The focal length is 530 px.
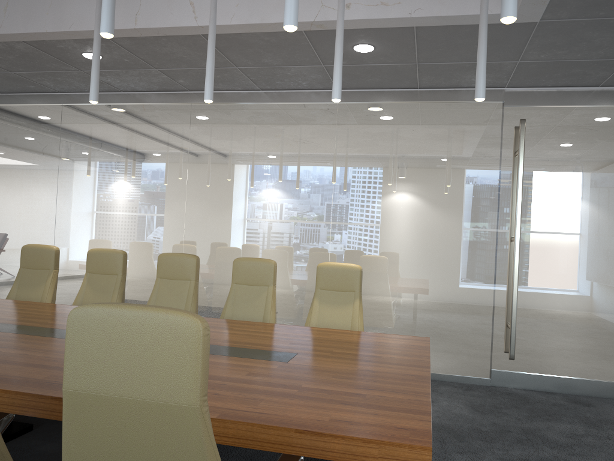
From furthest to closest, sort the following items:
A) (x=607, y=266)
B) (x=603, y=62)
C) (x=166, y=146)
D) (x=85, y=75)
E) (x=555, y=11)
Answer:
(x=166, y=146)
(x=85, y=75)
(x=607, y=266)
(x=603, y=62)
(x=555, y=11)

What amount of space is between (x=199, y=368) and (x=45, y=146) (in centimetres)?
728

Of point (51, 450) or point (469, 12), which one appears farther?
point (469, 12)

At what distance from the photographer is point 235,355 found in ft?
10.5

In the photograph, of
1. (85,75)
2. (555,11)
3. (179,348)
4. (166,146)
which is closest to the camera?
(179,348)

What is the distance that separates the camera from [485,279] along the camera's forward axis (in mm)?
6283

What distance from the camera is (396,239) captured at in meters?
6.53

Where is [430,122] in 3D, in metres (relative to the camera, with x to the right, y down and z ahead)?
(1.51, -1.31, 6.47)

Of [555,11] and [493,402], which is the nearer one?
[555,11]

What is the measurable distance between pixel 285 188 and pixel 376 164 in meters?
1.20

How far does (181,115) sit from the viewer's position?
720 cm

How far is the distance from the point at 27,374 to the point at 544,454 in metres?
3.81

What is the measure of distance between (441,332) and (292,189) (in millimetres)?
2541

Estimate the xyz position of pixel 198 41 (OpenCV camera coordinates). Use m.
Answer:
(-1.07, -1.87, 5.24)

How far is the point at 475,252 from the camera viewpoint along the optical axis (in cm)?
632

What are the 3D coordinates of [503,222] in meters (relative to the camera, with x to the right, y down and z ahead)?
(2.33, -0.09, 6.29)

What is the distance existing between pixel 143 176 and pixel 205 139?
3.37 ft

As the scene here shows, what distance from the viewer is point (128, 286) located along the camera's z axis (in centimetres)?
731

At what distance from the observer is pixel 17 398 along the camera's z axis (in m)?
2.31

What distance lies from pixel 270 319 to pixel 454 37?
10.1 ft

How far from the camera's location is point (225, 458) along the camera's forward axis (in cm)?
385

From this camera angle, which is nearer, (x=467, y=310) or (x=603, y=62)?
(x=603, y=62)

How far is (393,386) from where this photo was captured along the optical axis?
2.70m
